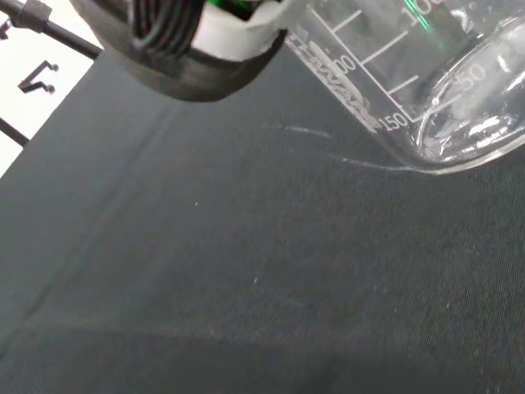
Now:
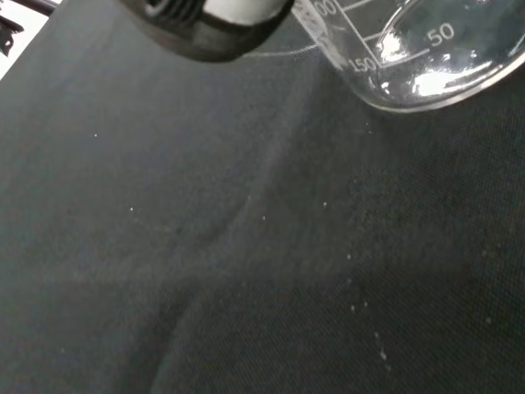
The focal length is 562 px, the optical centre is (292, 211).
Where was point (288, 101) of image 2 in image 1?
[396, 212]
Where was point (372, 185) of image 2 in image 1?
[488, 298]
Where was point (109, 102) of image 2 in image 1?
[199, 172]
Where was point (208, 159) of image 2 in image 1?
[327, 248]
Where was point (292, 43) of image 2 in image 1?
[389, 159]
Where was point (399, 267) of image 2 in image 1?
[521, 364]
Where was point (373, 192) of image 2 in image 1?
[489, 303]
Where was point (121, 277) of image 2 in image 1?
[261, 340]
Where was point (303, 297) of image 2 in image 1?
[443, 377]
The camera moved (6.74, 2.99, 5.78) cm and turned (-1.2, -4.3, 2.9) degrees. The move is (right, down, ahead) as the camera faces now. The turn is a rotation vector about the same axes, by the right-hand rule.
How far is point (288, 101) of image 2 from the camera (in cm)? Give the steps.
Match in image 1: (396, 212)
Lens distortion: small
Without the rotation = (396, 212) rotated by (1.2, 4.3, -2.9) degrees = (440, 194)
Disparity in x = 440 − 288 = 152 px
Pixels from centre = 440 − 292 = 148 px
Depth = (focal length × move right − pixels from centre × move ahead) / disparity = (562 × 6.74 − 148 × 5.78) / 152 = (3787.88 − 855.44) / 152 = 2932.44 / 152 = 19.3 cm
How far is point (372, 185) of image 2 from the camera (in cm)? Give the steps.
Match in image 1: (488, 298)
Lens distortion: small
Without the rotation = (488, 298) rotated by (1.2, 4.3, -2.9) degrees = (540, 277)
Disparity in x = 540 − 372 = 168 px
Pixels from centre = 540 − 292 = 248 px
Depth = (focal length × move right − pixels from centre × move ahead) / disparity = (562 × 6.74 − 248 × 5.78) / 168 = (3787.88 − 1433.44) / 168 = 2354.44 / 168 = 14.0 cm
